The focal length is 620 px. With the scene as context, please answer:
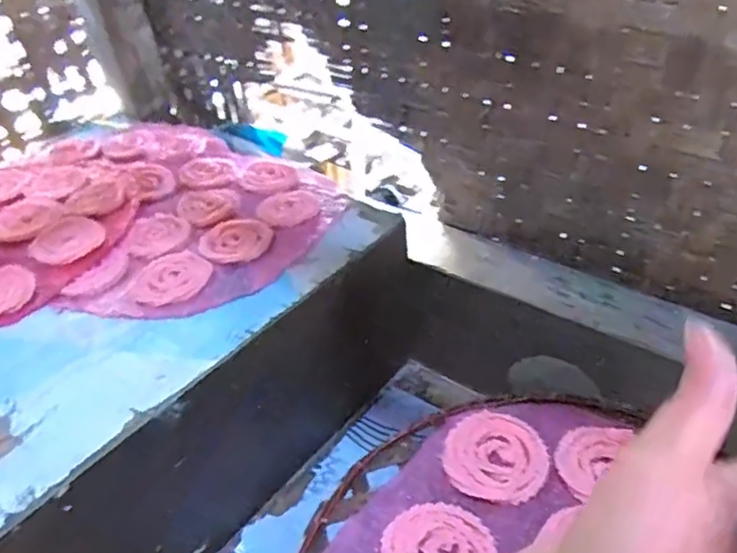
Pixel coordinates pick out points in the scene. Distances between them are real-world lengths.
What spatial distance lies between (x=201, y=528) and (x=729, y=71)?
0.723m

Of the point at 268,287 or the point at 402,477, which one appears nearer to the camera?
the point at 402,477

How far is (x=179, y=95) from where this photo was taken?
1301mm

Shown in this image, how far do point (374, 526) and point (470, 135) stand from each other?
0.593 meters

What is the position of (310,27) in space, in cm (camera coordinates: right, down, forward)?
(-9.0, -38.8, 99.6)

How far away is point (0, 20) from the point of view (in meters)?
1.102

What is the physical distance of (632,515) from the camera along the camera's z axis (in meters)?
0.195

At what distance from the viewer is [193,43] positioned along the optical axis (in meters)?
1.229

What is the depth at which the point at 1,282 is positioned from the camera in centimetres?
71.0

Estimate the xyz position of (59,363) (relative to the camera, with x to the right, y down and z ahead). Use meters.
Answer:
(-0.298, 0.085, 0.603)

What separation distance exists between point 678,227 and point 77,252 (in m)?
0.719

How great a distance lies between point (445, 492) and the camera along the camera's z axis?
0.478 m

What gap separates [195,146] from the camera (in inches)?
36.87

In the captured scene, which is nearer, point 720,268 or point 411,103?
point 720,268

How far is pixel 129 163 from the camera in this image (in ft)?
2.950

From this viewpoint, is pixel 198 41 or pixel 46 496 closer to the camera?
pixel 46 496

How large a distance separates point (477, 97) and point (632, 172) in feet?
0.749

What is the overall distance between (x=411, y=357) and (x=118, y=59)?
84.0 centimetres

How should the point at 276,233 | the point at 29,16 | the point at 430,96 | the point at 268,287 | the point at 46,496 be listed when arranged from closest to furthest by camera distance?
the point at 46,496 < the point at 268,287 < the point at 276,233 < the point at 430,96 < the point at 29,16

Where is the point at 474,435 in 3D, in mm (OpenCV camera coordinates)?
(91, 137, 517)

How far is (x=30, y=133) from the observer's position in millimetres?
1191

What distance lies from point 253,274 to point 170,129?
1.480 ft

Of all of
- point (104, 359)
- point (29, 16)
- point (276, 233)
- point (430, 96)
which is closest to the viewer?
point (104, 359)
